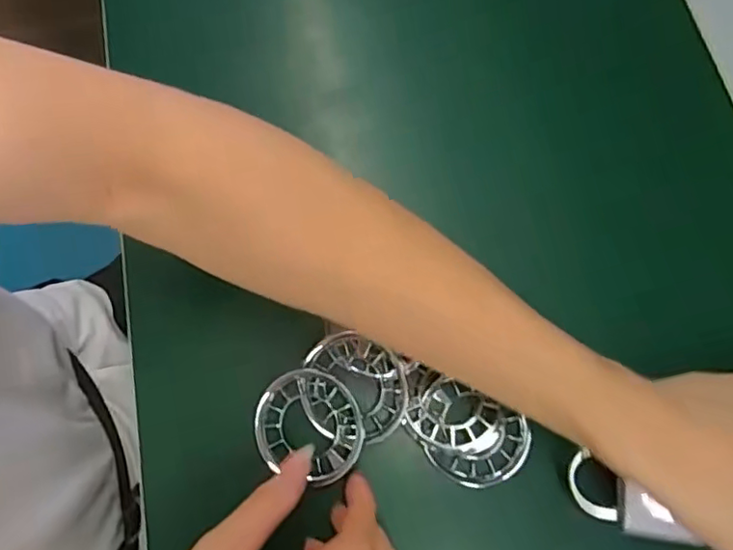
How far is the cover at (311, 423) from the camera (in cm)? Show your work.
Endpoints: (314, 368), (314, 487)
Physical span ≈ 6.3 cm
Span in the image = 487 - 368 = 119 px
Focal length ≈ 590 px
Depth = focal length · physical span / span in the image = 590 · 6.3 / 119 = 31.2 cm
